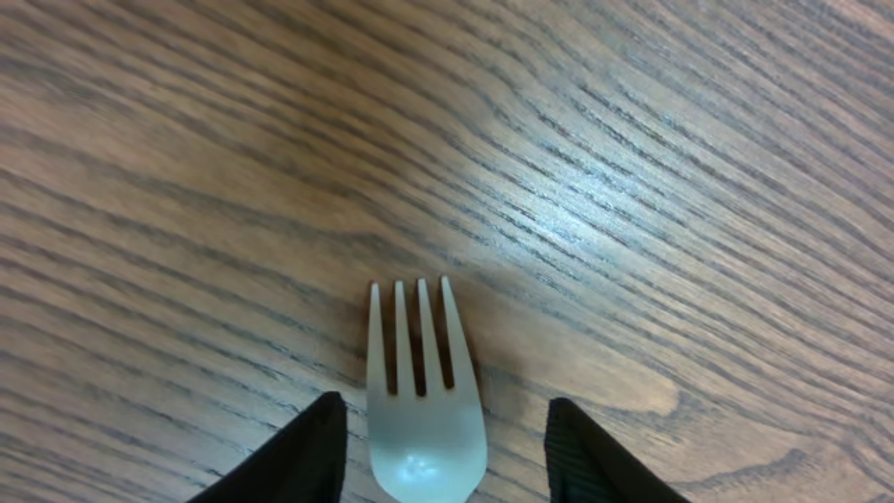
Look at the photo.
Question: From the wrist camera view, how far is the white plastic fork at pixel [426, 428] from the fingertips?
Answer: About 0.8 cm.

